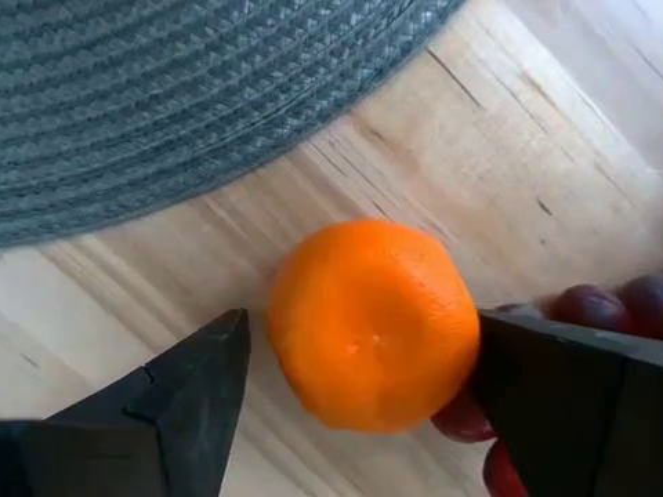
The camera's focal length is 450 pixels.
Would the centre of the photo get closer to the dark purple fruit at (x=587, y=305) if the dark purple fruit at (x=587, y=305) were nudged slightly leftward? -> Yes
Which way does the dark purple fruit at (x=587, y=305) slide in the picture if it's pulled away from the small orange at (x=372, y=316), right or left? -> Right
